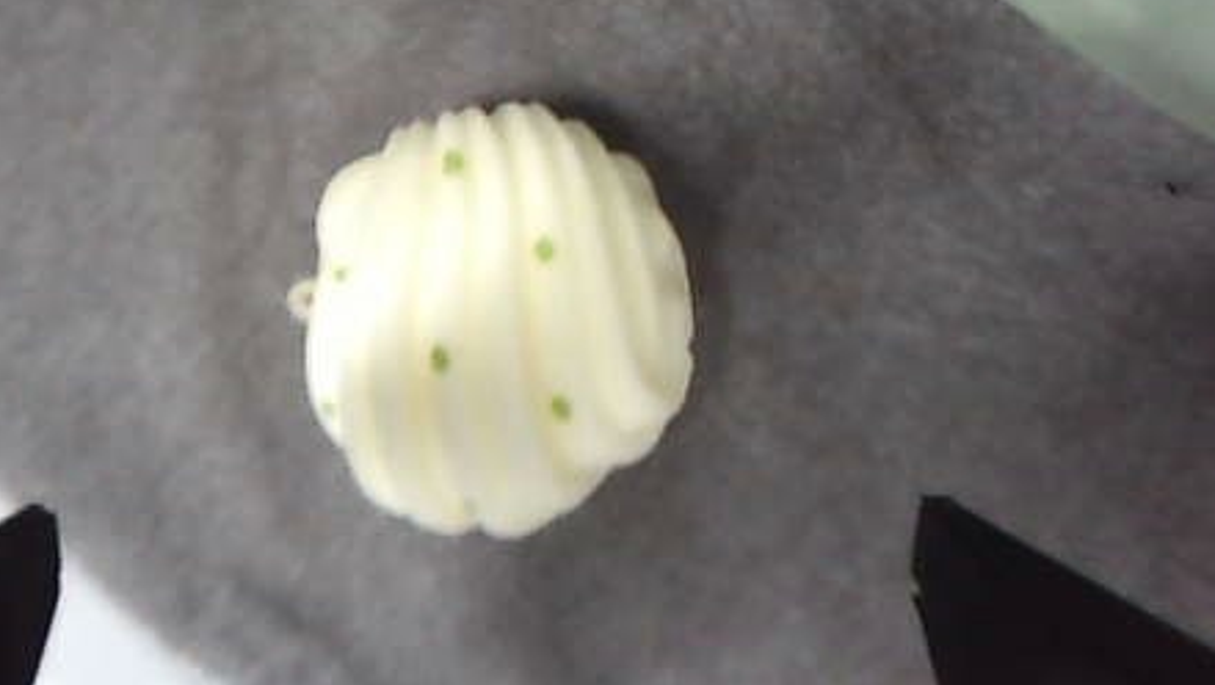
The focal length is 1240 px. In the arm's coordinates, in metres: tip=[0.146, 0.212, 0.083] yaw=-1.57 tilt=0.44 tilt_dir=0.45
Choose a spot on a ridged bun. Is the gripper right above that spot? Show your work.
Ridged bun: at (498, 316)
Spot straight below the gripper: (548, 483)
Gap right in the picture ≈ -0.006 m
Gap up in the picture ≈ 0.022 m
Picture right, in the arm's axes = (cos(yaw), sin(yaw)) = (cos(-1.57), sin(-1.57)) = (0.001, -1.000)
Picture up, in the arm's axes = (-sin(yaw), cos(yaw)) = (1.000, 0.001)
Move = gap right * picture right + gap up * picture up = -0.006 * (0.001, -1.000) + 0.022 * (1.000, 0.001) = (0.022, 0.006) m
Target = tip + move = (0.146, 0.212) + (0.022, 0.006) = (0.168, 0.218) m
Distance to move = sqrt(0.022^2 + 0.006^2) = 0.023 m
Lined up (within 0.02 m)? 0.023 >= 0.02, so no
